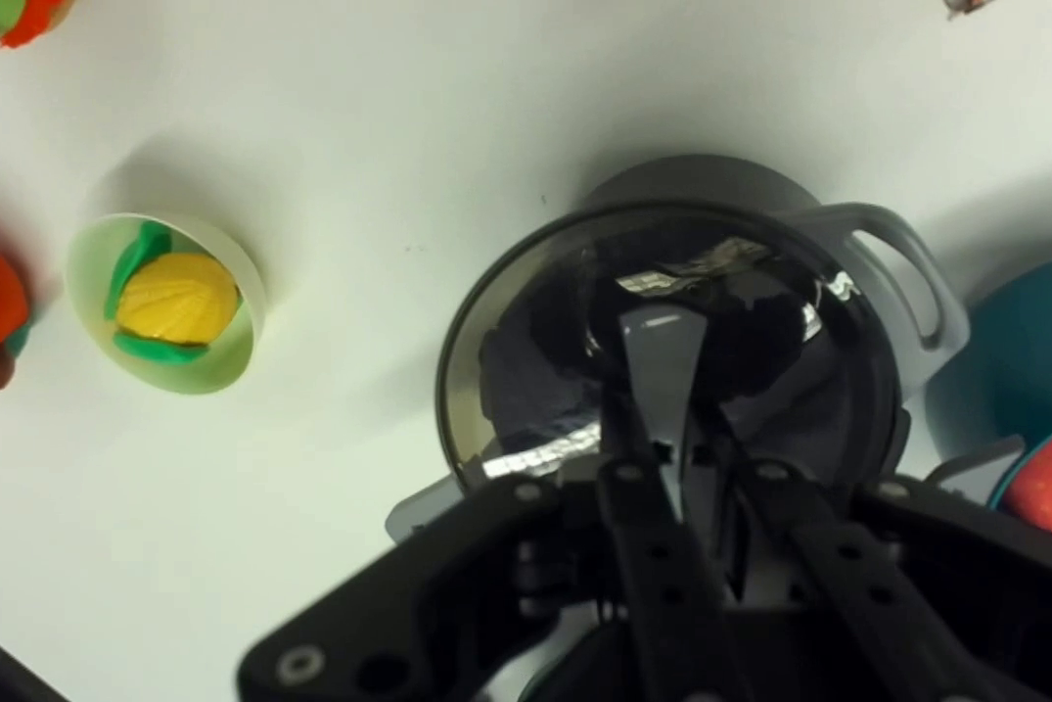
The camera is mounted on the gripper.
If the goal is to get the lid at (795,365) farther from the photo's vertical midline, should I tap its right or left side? left
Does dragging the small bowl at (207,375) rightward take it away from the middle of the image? no
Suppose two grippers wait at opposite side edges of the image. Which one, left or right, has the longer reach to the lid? left
